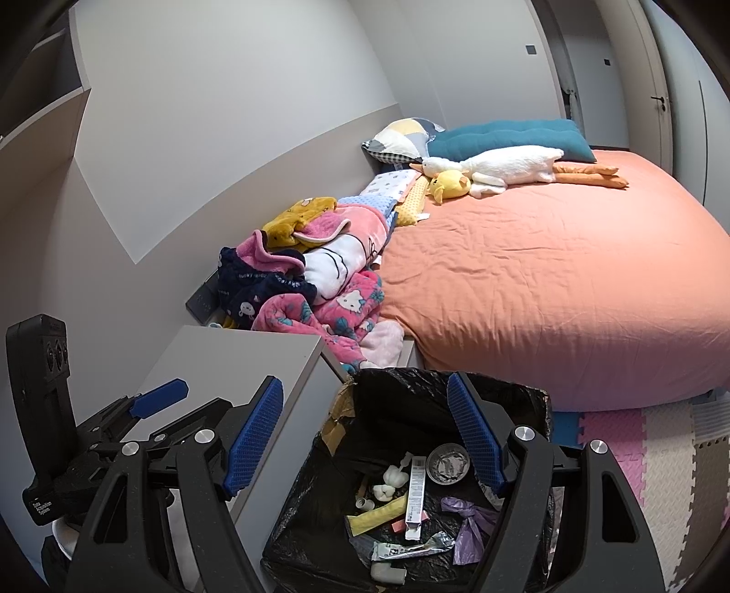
Need to know how much deeper the spot at (478, 261) is than the bin @ (502, 388). Tell me briefly.
Answer: 516 millimetres.
The spot at (468, 77) or the spot at (145, 177), farther from camera? Tell me briefly.
Answer: Looks like the spot at (468, 77).
The spot at (512, 103) or the spot at (262, 210), farther from camera? Answer in a sentence.
Answer: The spot at (512, 103) is the farther one.
depth from camera for the spot at (425, 87)
Tell me briefly.
Answer: 1943 millimetres or so.
Less than 130 millimetres from the camera: is that where the spot at (462, 414) is?
Answer: yes
